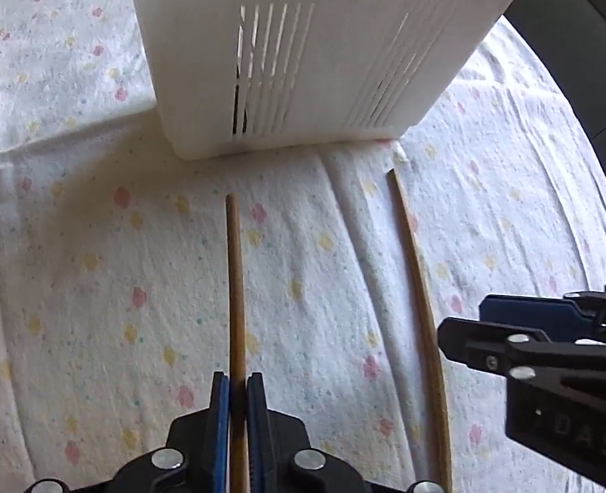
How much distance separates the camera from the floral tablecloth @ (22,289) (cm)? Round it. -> 15cm
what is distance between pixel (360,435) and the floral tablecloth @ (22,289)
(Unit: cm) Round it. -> 18cm
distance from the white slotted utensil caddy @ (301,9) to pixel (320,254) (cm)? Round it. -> 11cm
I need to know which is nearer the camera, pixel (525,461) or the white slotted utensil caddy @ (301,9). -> The white slotted utensil caddy @ (301,9)
